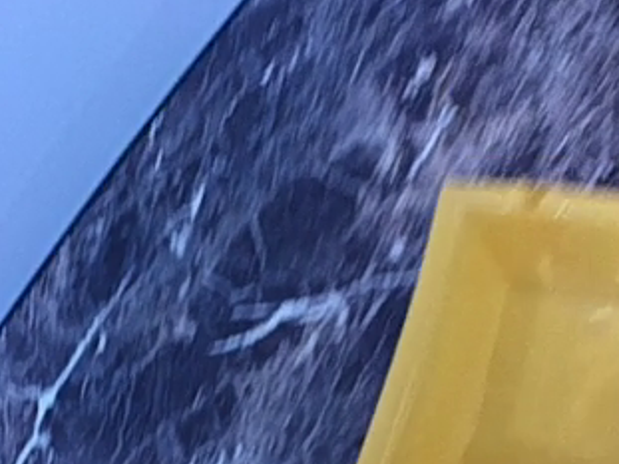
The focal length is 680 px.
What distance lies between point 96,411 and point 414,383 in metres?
0.238

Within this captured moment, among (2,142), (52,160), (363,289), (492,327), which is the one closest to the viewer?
(492,327)

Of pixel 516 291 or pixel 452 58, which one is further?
pixel 452 58

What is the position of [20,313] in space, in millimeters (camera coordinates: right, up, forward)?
(-208, -59, 461)

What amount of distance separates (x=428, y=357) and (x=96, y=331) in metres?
0.259

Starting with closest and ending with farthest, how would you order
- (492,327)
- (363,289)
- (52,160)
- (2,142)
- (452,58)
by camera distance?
(492,327), (363,289), (452,58), (2,142), (52,160)

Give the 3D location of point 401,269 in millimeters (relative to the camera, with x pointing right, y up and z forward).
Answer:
(44, -18, 329)

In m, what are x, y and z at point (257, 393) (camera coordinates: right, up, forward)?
(-0.025, -0.081, 0.336)

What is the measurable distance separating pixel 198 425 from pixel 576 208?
8.81 inches

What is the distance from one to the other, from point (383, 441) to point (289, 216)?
0.608 feet

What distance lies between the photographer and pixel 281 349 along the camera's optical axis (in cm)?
34.2

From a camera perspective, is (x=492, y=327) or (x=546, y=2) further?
(x=546, y=2)

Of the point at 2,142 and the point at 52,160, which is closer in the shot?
the point at 2,142

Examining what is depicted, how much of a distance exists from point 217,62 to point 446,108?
7.25 inches

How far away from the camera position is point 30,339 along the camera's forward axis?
0.442 m

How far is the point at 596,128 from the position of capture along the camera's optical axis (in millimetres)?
308

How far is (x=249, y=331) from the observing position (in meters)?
0.356

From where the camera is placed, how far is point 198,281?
0.389 meters

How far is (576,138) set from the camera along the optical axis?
31.2cm

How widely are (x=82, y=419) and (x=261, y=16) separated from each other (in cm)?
29.7

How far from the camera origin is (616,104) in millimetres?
308

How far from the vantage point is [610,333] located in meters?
0.264

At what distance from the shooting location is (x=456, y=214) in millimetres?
237
